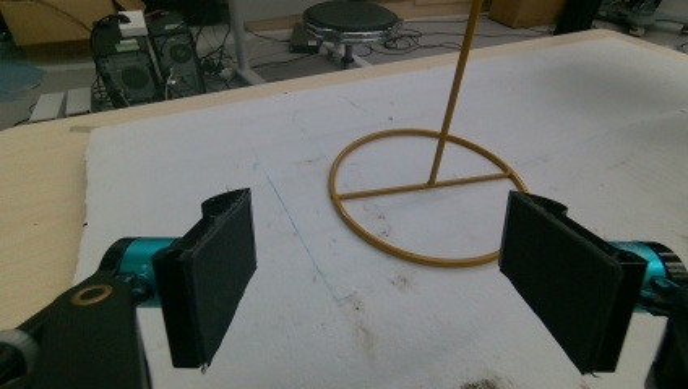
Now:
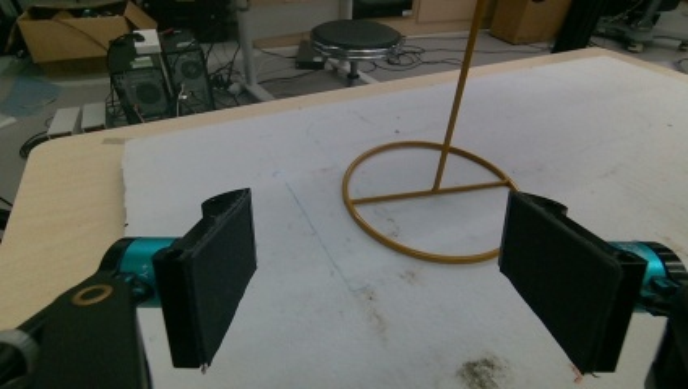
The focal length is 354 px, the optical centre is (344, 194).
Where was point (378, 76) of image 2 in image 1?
[373, 60]
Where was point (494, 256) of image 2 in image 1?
[494, 259]
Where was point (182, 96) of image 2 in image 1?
[171, 81]
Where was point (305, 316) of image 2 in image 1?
[283, 330]
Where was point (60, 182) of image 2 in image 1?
[18, 175]
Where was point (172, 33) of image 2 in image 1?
[160, 14]
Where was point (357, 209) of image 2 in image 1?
[345, 206]
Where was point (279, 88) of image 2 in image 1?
[273, 72]
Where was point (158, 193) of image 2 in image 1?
[124, 188]
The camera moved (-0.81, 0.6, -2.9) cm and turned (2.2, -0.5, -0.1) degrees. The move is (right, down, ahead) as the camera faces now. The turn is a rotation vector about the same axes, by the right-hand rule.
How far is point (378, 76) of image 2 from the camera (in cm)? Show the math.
Match in image 1: (373, 60)
Lens distortion: small
With the camera's turn undone = (373, 60) rotated by (-2.2, 0.5, 0.1) degrees = (376, 75)
Parallax in x = 376 - 378 = -2 px, too small to triangulate
Depth ~ 220.3 cm
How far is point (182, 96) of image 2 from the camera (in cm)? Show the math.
Match in image 1: (171, 81)
Lens distortion: small
With the camera's turn undone = (171, 81) rotated by (-2.2, 0.5, 0.1) degrees = (177, 96)
Parallax in x = 177 - 182 = -5 px, too small to triangulate
Depth ~ 146.5 cm
